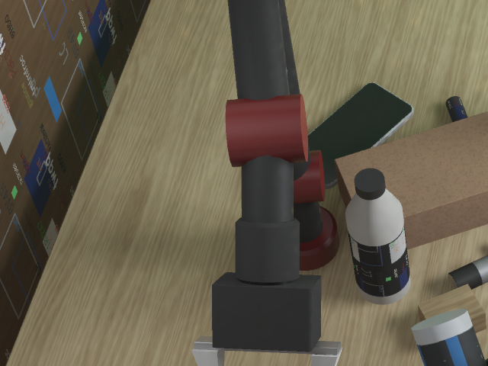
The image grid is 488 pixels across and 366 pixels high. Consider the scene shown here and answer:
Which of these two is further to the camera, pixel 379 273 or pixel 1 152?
pixel 1 152

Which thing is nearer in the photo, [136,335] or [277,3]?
[277,3]

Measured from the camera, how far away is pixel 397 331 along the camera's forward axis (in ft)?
5.34

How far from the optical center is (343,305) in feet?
5.44

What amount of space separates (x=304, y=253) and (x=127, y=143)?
11.63 inches

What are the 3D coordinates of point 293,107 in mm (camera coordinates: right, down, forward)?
(38, -58, 1203)

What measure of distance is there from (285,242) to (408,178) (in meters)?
0.48

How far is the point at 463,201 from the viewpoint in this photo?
1.65 metres

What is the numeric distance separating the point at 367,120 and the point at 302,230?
0.675ft

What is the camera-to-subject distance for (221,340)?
4.025 ft

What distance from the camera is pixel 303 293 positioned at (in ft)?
3.97

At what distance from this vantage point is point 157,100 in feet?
6.17

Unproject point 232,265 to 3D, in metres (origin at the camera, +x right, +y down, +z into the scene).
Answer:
(-0.012, 0.091, 1.712)

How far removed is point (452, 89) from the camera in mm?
1822

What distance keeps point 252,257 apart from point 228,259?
1.645 feet

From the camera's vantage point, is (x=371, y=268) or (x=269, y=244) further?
(x=371, y=268)

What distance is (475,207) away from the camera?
1.67m
